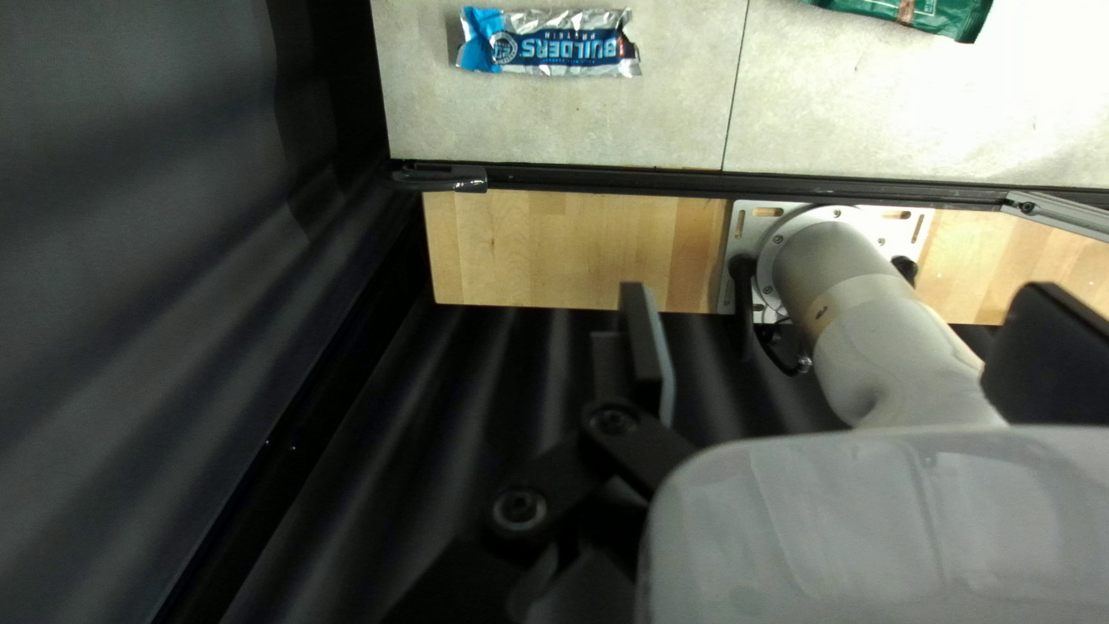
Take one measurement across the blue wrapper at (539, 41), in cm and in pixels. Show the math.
Physical size: about 13.4 cm
Edges: (465, 40), (631, 43)
Size in the image = sqrt((631 - 465)^2 + (43 - 40)^2) = 166 px
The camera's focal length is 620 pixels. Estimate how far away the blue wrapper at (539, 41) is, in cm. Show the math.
Depth = focal length * physical size / size in the image = 620 * 13.4 / 166 = 50.0 cm
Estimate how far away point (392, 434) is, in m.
0.804
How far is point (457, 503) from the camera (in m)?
0.703
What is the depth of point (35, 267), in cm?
39.9
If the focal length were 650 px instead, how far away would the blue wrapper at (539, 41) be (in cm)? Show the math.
Depth = focal length * physical size / size in the image = 650 * 13.4 / 166 = 52.5 cm
